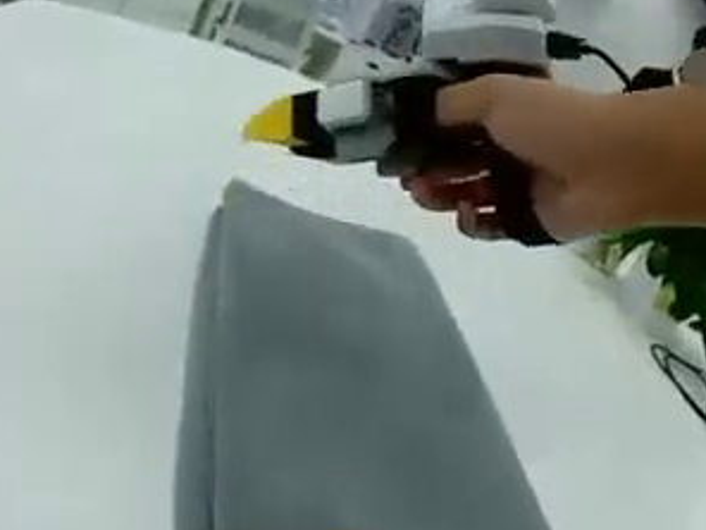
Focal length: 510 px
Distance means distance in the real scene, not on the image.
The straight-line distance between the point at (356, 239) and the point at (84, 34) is 0.615 m.
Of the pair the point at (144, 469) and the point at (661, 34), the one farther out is the point at (661, 34).
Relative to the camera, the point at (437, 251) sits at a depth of 0.549 m.
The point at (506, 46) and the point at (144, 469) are 0.259 m apart.
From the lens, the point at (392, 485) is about 0.231 m away.
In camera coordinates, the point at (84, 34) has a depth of 0.690 m.
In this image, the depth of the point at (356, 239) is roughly 0.454 m.
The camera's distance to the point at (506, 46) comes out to 0.233 m.
